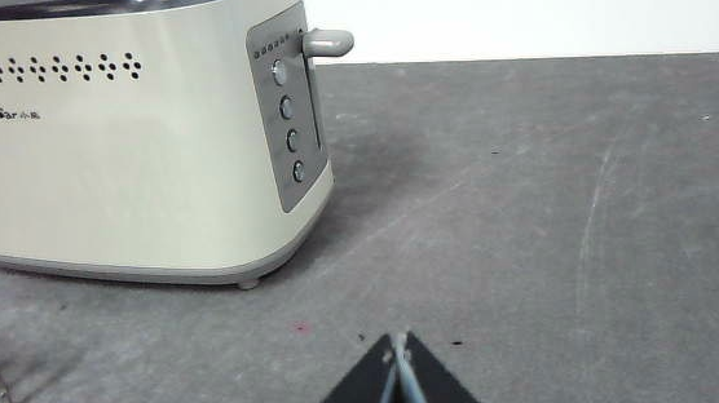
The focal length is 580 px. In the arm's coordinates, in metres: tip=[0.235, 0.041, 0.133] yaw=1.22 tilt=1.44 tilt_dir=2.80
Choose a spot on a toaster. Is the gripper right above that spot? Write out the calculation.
Toaster: at (135, 120)
Where the gripper would land: below the picture
Gap right in the picture ≈ -0.133 m
Gap up in the picture ≈ 0.195 m
Picture right, in the arm's axes = (cos(yaw), sin(yaw)) = (cos(1.22), sin(1.22)) = (0.344, 0.939)
Picture up, in the arm's axes = (-sin(yaw), cos(yaw)) = (-0.939, 0.344)
Move = gap right × picture right + gap up × picture up = -0.133 × (0.344, 0.939) + 0.195 × (-0.939, 0.344) = (-0.229, -0.058) m
Goal = tip + move = (0.235, 0.041) + (-0.229, -0.058) = (0.006, -0.017) m
Length of the move = √((-0.229)² + (-0.058)²) = 0.236 m
Lined up (within 0.02 m)? 0.236 ≥ 0.02, so no
